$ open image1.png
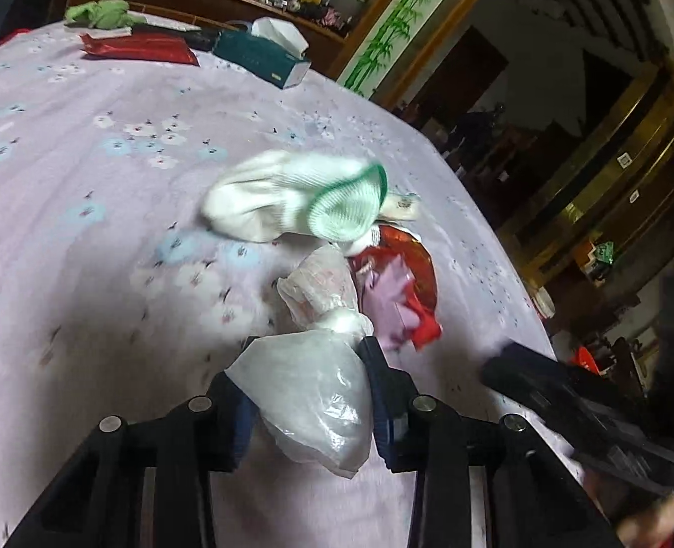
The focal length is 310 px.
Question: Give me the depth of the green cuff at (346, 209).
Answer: 17.4 centimetres

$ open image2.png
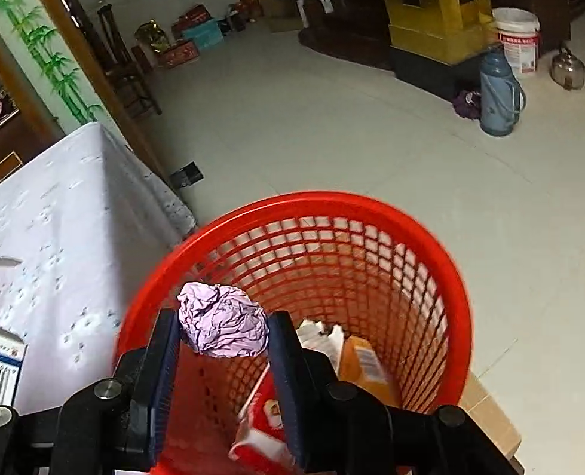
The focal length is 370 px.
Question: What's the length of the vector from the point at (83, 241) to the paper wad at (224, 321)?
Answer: 32.2 centimetres

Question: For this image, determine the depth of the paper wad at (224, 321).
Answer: 11.1 centimetres

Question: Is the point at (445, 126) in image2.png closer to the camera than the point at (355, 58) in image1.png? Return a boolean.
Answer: false

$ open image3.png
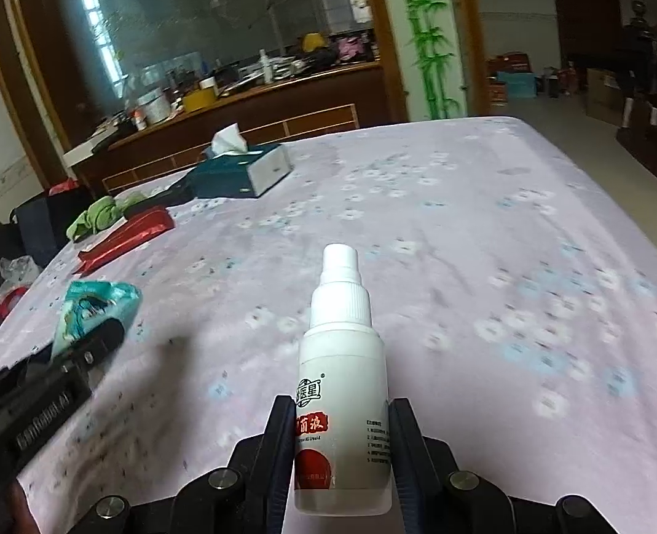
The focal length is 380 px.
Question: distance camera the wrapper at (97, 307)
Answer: 20.8 centimetres

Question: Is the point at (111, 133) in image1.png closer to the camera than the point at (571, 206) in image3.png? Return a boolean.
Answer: true

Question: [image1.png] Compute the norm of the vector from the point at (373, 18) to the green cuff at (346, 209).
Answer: 104.5 centimetres

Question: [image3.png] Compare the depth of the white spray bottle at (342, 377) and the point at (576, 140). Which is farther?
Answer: the point at (576, 140)

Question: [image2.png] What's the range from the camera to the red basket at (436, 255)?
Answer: 19.6 centimetres

